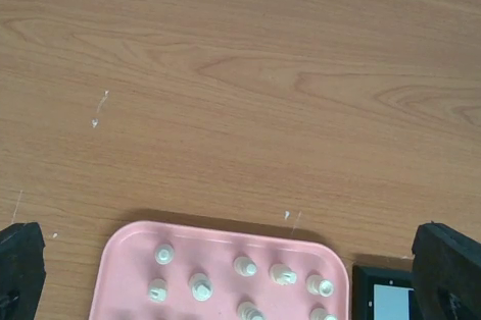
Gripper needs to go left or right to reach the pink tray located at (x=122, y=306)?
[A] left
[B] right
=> A
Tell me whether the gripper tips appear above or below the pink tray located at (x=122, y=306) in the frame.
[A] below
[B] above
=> B
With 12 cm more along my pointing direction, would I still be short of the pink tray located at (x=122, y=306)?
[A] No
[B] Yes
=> B
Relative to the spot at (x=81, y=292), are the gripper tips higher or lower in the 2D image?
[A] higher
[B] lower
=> A
